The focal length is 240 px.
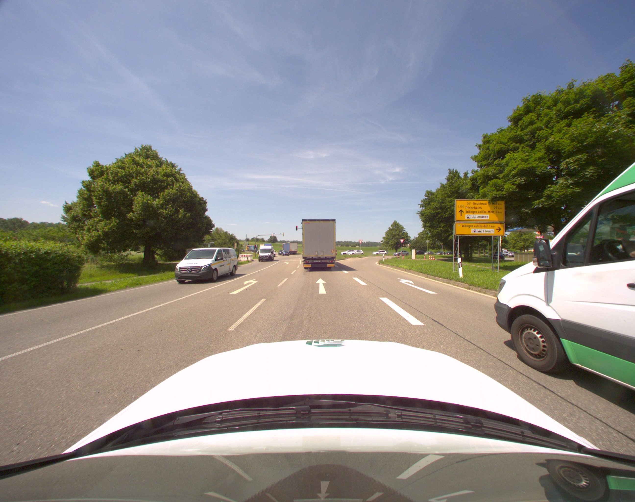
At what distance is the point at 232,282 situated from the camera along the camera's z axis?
1233 cm

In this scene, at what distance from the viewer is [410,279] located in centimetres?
1299

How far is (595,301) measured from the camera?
7.76 feet

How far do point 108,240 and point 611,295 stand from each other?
24025 millimetres

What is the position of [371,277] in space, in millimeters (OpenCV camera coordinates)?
(2820, 1602, 13643)

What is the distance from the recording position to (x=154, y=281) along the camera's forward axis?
13.2 meters

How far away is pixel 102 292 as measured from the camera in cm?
977

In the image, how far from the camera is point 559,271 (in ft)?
9.13

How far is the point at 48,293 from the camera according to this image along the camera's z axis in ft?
27.2

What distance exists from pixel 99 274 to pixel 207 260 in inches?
393

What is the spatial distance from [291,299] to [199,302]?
277cm

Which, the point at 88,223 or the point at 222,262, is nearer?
the point at 222,262

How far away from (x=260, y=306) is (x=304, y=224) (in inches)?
448

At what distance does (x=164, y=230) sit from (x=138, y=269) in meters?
3.99

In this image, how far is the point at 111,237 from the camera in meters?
17.5

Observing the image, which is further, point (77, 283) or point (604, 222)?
point (77, 283)

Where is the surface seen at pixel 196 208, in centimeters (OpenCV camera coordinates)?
(-1132, -368, 2137)

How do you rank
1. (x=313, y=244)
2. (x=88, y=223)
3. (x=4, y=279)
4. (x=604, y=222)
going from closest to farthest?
(x=604, y=222)
(x=4, y=279)
(x=313, y=244)
(x=88, y=223)

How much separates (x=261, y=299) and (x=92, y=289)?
8.27 metres

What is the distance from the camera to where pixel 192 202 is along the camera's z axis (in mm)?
20988

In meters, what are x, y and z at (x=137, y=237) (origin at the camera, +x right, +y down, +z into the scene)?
(-14.63, -0.92, 18.85)

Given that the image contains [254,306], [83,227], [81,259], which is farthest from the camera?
[83,227]

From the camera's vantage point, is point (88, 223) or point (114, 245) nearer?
point (114, 245)
